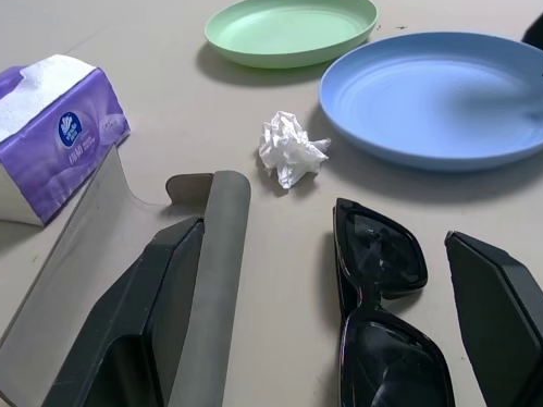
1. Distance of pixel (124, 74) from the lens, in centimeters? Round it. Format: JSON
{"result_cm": 48}
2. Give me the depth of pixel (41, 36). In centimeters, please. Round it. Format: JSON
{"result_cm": 59}
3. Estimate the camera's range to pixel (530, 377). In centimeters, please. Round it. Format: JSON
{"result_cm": 8}
